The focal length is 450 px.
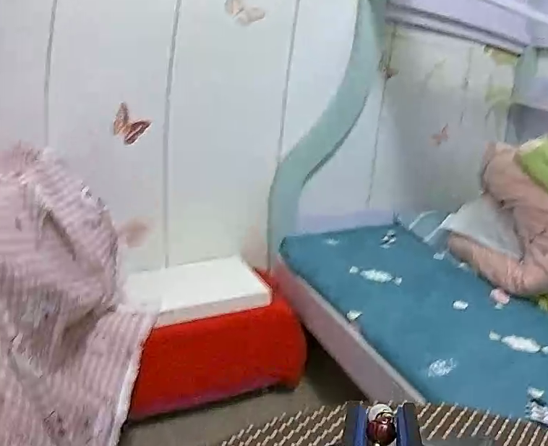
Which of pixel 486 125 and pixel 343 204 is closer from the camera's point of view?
pixel 343 204

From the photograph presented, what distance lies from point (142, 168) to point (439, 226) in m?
1.10

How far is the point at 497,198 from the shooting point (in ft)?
4.58

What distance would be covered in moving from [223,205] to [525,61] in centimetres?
150.0

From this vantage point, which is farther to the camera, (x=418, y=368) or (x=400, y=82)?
(x=400, y=82)

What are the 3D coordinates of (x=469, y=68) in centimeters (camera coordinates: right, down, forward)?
(78.7, -69.5, 169.6)

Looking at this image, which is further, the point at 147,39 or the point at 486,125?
the point at 486,125

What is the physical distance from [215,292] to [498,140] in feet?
4.80

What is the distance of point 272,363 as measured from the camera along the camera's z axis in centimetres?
136.9

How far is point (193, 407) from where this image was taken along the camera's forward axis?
1.35 m

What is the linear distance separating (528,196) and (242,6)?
43.63 inches

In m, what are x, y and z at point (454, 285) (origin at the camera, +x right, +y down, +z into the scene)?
(0.567, 0.190, 1.310)

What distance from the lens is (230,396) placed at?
1.36 metres

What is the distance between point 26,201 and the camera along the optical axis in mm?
879

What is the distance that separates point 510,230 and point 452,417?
1109 mm

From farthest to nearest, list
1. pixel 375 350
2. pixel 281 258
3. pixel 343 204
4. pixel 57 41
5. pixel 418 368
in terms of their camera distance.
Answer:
1. pixel 343 204
2. pixel 281 258
3. pixel 57 41
4. pixel 375 350
5. pixel 418 368

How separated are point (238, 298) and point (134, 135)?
612mm

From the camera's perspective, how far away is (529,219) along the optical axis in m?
1.23

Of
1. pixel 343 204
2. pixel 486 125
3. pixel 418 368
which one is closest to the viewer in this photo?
pixel 418 368

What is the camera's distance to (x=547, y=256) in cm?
115.0

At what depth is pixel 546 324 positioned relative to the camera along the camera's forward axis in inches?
42.71

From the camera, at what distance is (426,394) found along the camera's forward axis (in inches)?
33.50

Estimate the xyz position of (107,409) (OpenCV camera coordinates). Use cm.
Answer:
(-44.1, 43.4, 99.3)
